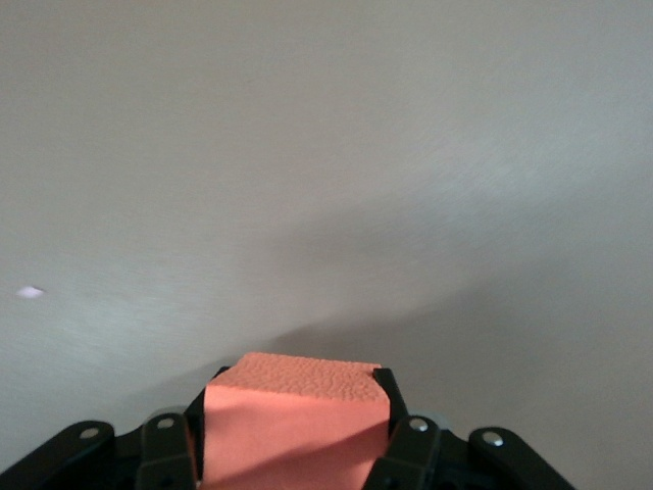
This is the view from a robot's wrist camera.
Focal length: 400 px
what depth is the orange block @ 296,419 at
11.8 cm
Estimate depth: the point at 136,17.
21.1 cm
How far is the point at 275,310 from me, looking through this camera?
20.7 cm
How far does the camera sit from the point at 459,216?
22.1 cm
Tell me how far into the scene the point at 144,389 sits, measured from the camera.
19.8 cm
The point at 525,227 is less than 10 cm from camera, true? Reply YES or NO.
NO
